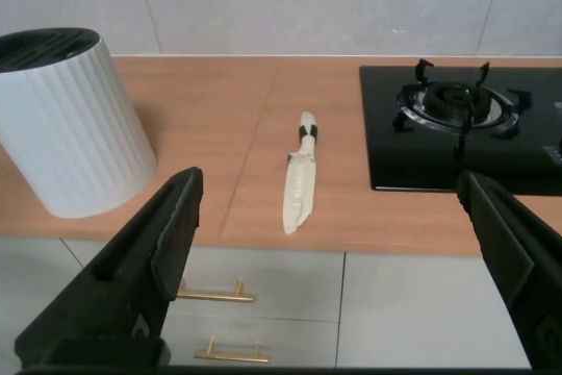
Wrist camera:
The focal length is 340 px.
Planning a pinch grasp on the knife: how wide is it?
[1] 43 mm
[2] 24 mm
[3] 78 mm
1
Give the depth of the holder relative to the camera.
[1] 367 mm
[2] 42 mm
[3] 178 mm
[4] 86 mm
1
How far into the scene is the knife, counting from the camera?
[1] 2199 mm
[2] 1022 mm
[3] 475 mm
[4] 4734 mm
3
